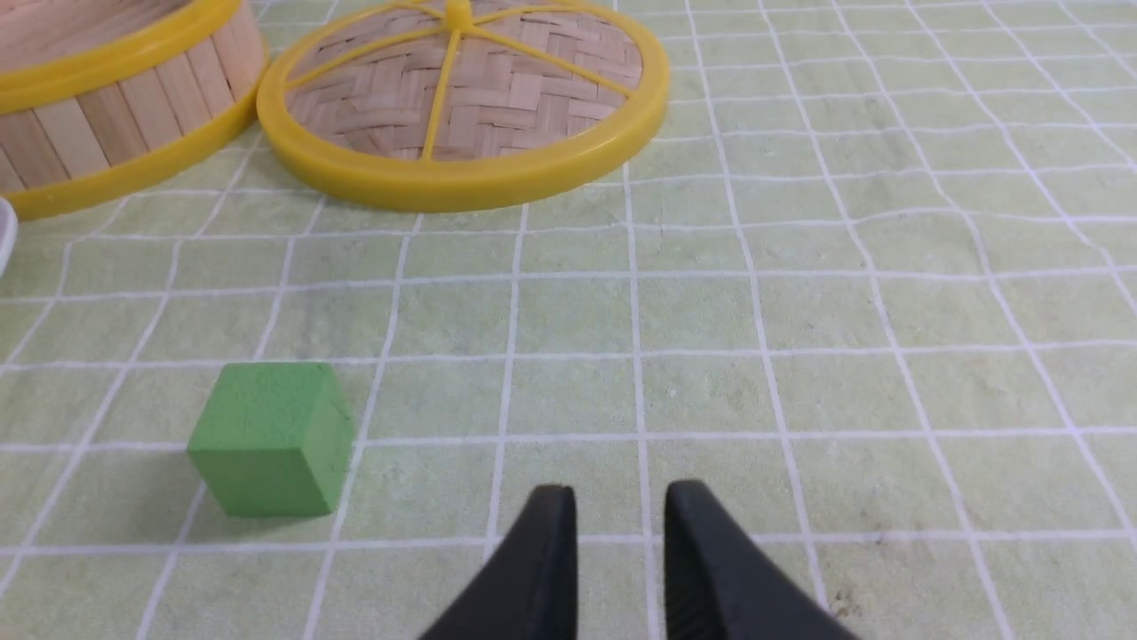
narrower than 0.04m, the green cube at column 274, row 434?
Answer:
Nope
